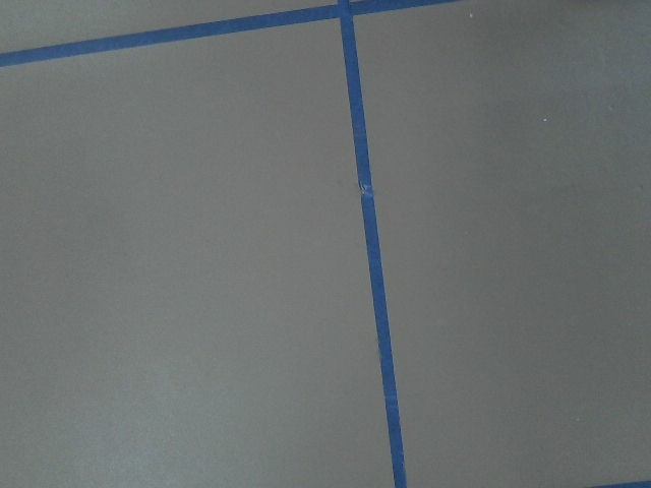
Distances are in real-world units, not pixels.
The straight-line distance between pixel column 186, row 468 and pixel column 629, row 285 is 381 millimetres.
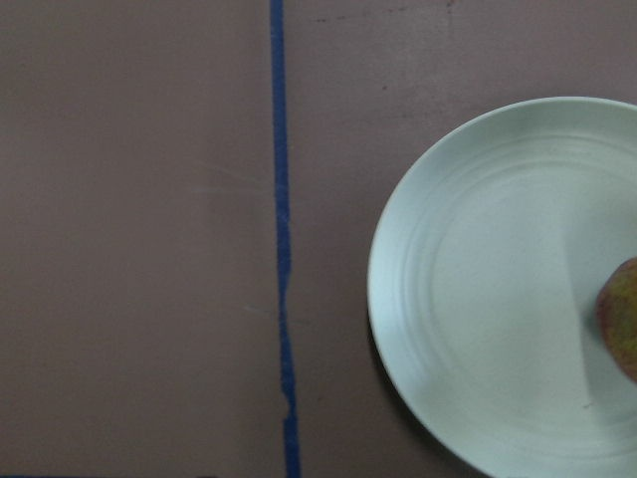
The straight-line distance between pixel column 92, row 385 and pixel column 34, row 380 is 48 millimetres.
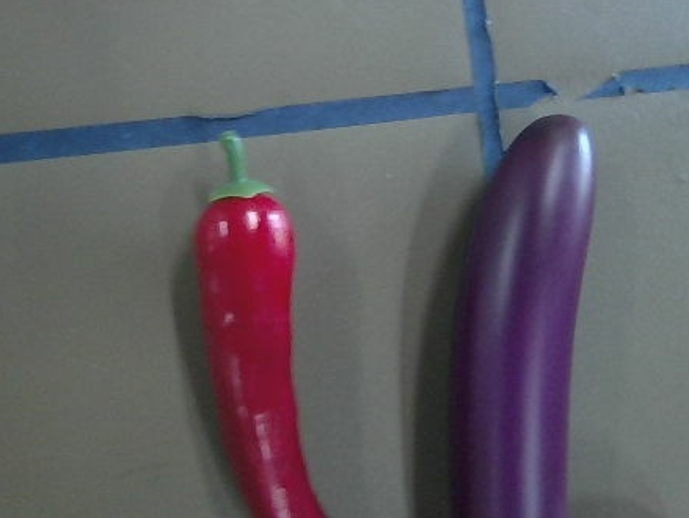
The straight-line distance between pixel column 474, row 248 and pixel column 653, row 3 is 136 millimetres.
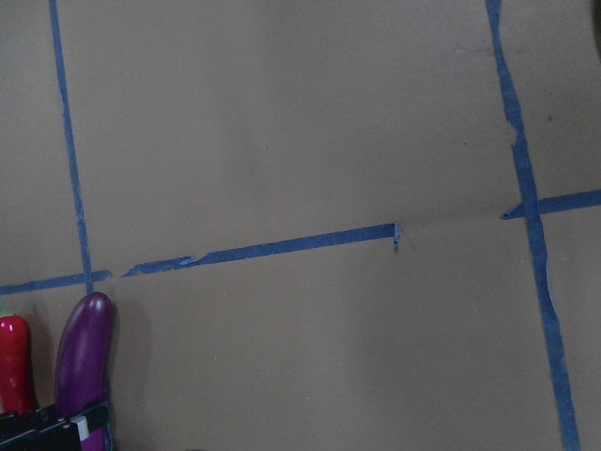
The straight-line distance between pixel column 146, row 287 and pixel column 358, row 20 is 297 millimetres.
